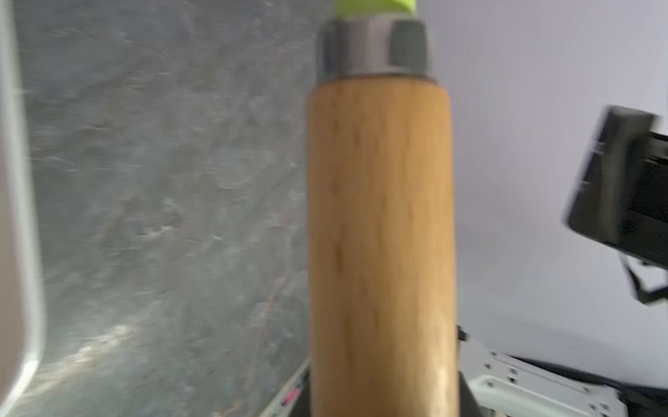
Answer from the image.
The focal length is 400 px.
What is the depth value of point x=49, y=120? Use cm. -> 25.3 cm
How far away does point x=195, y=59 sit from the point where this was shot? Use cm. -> 33.6 cm
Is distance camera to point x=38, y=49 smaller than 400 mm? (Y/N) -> Y
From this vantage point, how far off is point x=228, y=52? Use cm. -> 36.7 cm
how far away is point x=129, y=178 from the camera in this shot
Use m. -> 0.295 m
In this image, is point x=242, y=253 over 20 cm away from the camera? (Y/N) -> Y
